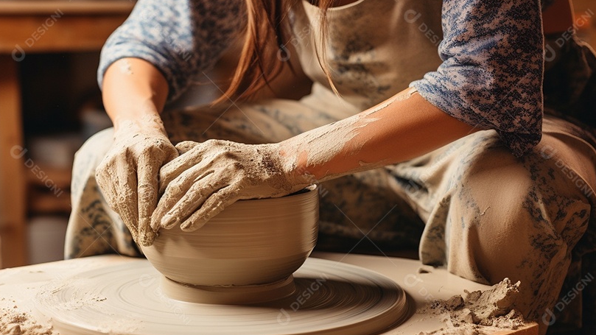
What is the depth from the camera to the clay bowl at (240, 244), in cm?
115.1
